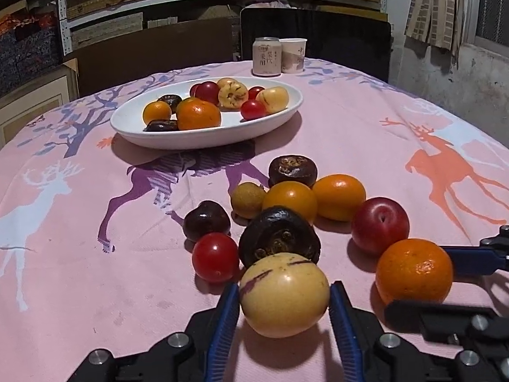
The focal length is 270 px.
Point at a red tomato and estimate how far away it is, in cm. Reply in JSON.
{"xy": [214, 257], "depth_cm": 14.4}
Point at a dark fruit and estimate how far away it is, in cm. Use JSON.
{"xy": [207, 219], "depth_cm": 17.0}
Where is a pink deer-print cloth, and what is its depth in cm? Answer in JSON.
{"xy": [64, 257], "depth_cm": 16.0}
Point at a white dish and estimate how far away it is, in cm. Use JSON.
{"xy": [126, 121], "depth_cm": 29.9}
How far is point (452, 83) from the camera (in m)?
1.216
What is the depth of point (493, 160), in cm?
29.4
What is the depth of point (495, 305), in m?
0.137
